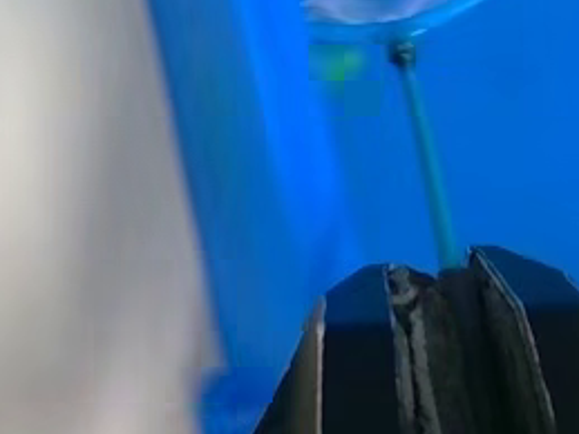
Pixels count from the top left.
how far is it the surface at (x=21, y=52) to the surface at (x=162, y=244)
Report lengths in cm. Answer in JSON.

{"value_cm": 5.0}

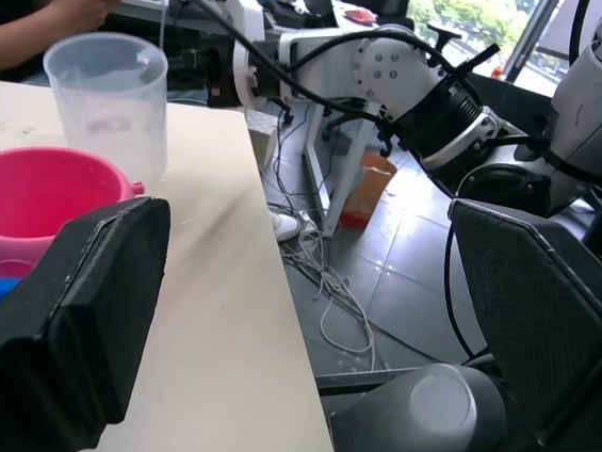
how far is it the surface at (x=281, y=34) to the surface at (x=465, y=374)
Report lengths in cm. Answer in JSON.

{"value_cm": 34.8}

